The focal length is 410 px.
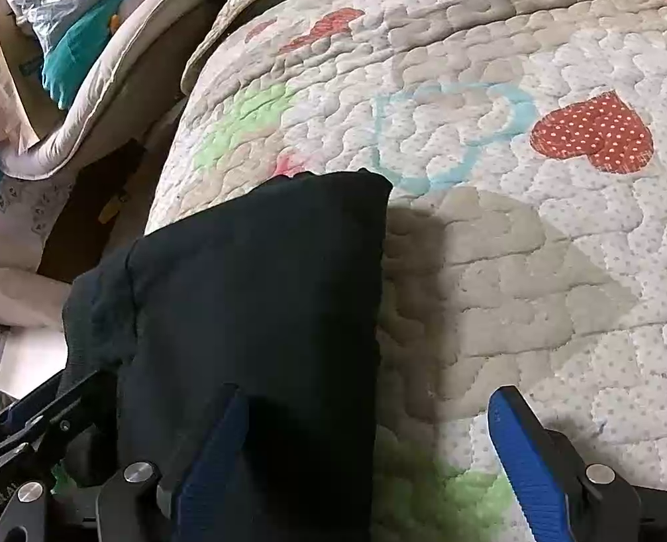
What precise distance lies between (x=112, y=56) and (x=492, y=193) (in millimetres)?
585

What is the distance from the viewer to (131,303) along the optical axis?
0.180 metres

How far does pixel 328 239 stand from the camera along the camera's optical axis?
0.505 feet

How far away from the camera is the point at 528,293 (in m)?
0.155

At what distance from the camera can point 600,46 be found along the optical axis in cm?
18.0

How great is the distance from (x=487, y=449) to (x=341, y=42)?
0.294 m

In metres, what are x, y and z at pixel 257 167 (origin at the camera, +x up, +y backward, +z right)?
(0.072, -0.275, -0.054)

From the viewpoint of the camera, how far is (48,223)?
102.0 centimetres

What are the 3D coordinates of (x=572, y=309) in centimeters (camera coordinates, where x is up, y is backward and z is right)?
(-1.5, -14.2, 9.5)

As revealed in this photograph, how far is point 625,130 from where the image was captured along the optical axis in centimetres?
15.5

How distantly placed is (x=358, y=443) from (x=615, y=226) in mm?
139

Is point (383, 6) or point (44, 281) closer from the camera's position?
point (383, 6)

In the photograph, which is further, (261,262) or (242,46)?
(242,46)

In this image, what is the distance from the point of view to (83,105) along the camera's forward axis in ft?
1.782

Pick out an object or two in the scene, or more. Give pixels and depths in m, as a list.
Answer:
- pants [254,375]: 0.138 m
- heart-patterned quilt [604,256]: 0.143 m

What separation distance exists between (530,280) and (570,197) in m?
0.046

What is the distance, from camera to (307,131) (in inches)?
10.59

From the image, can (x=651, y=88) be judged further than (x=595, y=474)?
Yes
